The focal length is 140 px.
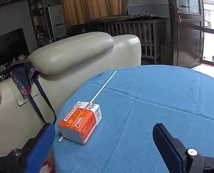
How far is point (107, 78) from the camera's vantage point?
0.770m

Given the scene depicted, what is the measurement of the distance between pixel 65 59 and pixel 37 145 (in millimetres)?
574

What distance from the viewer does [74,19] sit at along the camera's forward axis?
12.500ft

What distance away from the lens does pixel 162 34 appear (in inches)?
84.50

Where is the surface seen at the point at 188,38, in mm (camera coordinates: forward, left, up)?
(1837, -1361, 807)

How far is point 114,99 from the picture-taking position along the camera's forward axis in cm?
59.2

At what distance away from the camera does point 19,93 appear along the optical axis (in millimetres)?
507

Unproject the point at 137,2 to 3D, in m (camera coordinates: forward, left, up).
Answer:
(2.476, -0.688, 1.851)

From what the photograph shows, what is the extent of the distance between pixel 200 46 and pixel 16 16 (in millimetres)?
5032

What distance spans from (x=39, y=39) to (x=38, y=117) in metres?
4.392

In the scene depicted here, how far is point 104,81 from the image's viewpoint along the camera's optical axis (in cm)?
75.0

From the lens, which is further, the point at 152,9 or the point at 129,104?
the point at 152,9

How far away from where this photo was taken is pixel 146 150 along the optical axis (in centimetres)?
34.8

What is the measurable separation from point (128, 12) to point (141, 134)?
3.033m

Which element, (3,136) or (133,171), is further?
(3,136)

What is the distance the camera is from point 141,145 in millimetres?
367

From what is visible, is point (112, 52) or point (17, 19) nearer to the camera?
point (112, 52)
